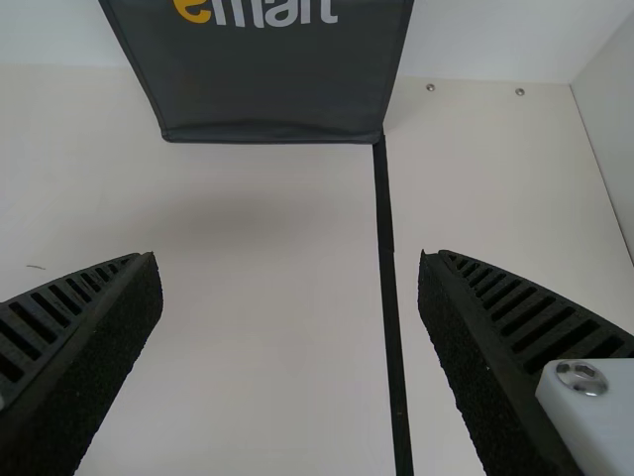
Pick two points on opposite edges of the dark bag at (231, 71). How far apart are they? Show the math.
Physical size ≈ 29.0 cm
Edges: (135, 71), (395, 71)
Apparent size = 395 − 135 = 260 px
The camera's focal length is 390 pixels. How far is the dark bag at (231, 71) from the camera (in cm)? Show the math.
Distance = focal length × physical size ÷ apparent size = 390 × 29.0 ÷ 260 = 43.5 cm
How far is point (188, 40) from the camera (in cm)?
38.0
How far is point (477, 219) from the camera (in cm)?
49.7
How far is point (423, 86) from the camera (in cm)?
59.2
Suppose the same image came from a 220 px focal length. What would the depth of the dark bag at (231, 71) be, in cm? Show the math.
Distance = focal length × physical size ÷ apparent size = 220 × 29.0 ÷ 260 = 24.5 cm
